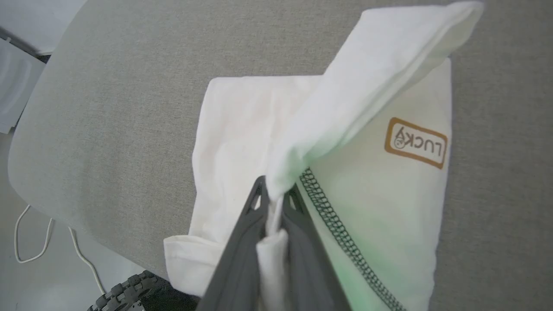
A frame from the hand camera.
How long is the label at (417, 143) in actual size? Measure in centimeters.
The span of the label at (417, 143) along its longest direction is 4.1cm.
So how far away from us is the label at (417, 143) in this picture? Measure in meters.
The label at (417, 143) lies at roughly 0.130m from the camera.
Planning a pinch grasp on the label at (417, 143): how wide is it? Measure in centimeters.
Side to side, the width of the label at (417, 143) is about 2.1cm.
